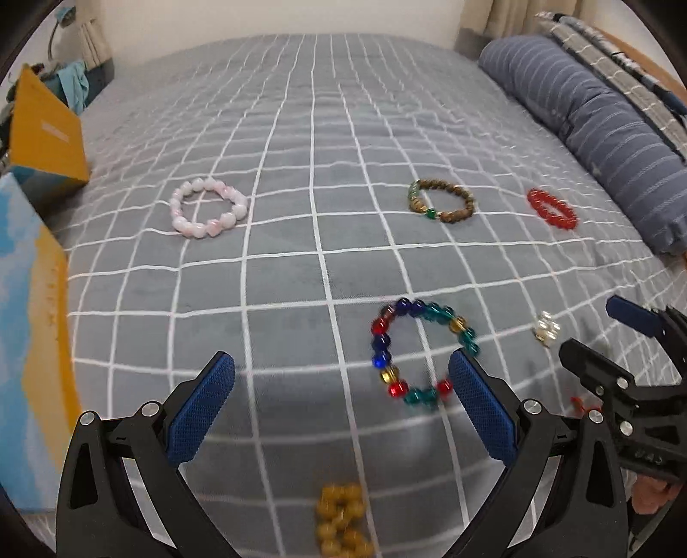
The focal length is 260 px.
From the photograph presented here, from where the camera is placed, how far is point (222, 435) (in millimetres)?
109

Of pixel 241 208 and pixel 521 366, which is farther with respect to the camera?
pixel 241 208

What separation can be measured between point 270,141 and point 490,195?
0.797 ft

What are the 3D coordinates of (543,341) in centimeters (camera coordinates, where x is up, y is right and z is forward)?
(-4.3, 14.7, 14.7)

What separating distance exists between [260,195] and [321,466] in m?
0.196

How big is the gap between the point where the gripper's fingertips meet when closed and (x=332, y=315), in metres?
0.024

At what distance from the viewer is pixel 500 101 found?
0.525 m

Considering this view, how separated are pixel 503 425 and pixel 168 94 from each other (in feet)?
2.562

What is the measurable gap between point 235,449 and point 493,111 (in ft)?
2.363

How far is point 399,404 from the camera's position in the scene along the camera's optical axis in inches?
4.94

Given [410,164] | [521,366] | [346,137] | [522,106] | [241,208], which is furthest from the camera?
[522,106]

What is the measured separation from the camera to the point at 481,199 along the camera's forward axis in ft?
0.730

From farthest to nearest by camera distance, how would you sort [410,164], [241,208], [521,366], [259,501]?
[410,164] → [241,208] → [521,366] → [259,501]

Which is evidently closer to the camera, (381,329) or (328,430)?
(328,430)

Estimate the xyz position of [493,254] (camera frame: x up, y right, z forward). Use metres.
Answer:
(0.022, 0.121, 0.184)

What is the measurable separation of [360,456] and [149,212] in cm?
24.5

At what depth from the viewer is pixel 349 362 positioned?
0.136 metres

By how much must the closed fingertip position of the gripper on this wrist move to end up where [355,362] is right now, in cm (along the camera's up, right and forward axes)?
(-0.8, 0.8, 0.5)

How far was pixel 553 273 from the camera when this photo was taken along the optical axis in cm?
18.2

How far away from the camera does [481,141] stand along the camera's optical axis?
12.78 inches

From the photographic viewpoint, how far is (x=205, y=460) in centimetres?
10.1

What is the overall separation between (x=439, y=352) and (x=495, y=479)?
0.089 meters

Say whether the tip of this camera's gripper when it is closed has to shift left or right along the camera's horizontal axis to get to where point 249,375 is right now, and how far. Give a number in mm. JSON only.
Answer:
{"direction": "left", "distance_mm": 48}

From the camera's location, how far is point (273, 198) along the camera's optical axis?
20.0 centimetres

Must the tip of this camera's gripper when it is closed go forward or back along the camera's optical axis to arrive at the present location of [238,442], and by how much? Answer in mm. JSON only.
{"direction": "back", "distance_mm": 22}

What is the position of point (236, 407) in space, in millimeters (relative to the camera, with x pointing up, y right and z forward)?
(-65, -54, 118)
